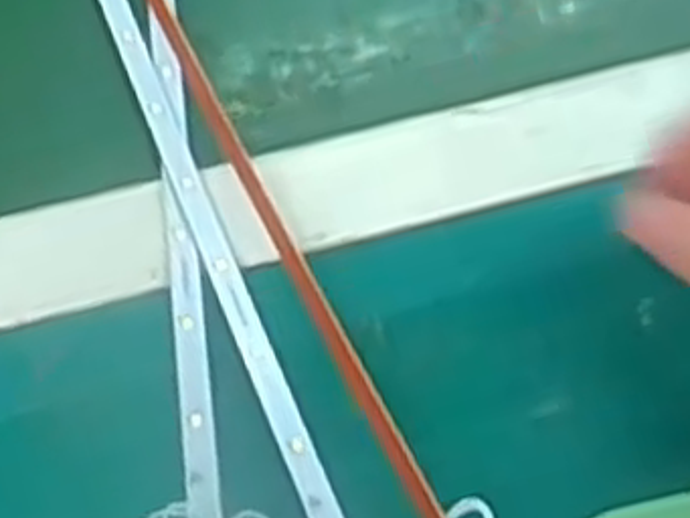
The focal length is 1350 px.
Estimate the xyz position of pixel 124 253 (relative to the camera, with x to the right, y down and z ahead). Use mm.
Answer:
(-74, -2, 451)

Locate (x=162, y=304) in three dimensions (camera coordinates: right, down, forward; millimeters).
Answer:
(-59, 15, 440)

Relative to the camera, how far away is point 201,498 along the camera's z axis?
1.336 feet

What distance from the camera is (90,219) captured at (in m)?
0.46

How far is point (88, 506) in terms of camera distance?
420 mm

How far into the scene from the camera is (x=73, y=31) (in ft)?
1.61

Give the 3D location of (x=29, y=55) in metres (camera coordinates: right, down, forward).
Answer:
(-0.115, -0.074, 0.488)

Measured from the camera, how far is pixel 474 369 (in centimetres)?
44.0

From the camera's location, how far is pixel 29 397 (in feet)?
1.42

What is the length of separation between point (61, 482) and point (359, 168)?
14.1cm

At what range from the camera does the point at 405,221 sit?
44.6 centimetres

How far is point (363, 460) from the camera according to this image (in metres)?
0.41

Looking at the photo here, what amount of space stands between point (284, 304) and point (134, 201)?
0.07 meters

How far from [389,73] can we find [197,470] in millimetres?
163

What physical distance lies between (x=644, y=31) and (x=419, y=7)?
0.273 feet

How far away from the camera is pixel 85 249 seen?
45.3 cm

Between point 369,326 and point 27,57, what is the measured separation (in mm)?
165
